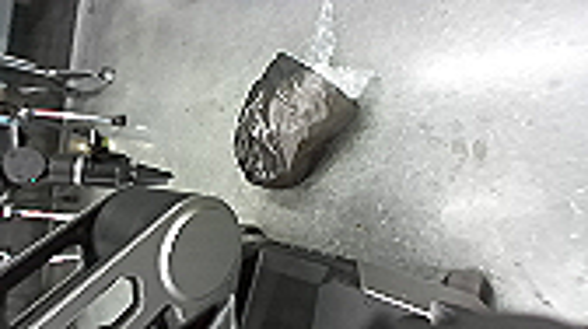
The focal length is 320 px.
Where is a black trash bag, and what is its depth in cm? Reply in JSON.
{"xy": [299, 110], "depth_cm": 71.5}
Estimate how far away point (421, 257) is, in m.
0.697
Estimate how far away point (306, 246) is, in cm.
87.5
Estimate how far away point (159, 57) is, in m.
1.495
